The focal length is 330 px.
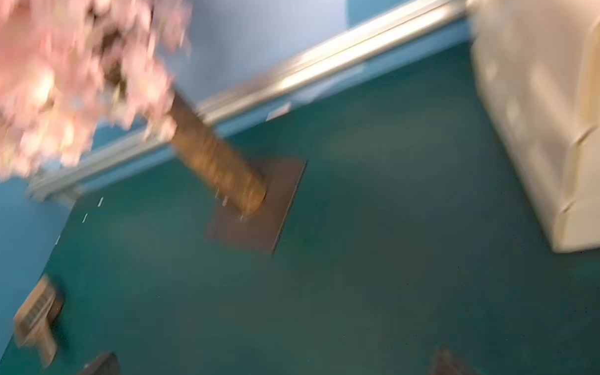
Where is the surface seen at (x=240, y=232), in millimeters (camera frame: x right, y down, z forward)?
(-91, 63, 490)

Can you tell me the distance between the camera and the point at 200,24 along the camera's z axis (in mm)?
503

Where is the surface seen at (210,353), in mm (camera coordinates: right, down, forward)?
(-112, 192, 402)

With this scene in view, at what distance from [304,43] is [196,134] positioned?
0.242 metres

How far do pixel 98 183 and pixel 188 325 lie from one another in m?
0.518

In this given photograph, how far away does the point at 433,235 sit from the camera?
0.369 metres

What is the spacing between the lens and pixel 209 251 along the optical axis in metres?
0.498

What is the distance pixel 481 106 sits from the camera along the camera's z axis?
1.411ft

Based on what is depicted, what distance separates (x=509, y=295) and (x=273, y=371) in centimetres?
23.6

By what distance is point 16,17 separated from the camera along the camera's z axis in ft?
0.716

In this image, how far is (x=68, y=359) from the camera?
19.95 inches

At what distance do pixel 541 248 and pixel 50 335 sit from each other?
0.719 metres

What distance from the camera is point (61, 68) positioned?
248mm

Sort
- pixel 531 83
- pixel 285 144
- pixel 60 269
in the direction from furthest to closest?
pixel 60 269 → pixel 285 144 → pixel 531 83

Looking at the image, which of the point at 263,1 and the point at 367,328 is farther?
the point at 263,1

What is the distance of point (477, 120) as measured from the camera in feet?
1.386

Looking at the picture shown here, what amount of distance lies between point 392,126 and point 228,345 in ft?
1.124

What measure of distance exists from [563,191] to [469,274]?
0.118 meters

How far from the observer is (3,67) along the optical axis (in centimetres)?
22.6

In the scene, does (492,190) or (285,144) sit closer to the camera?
(492,190)

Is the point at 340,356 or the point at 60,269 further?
the point at 60,269

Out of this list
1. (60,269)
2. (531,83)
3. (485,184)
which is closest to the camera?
(531,83)

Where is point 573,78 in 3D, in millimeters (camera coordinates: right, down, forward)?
(135, -51, 182)
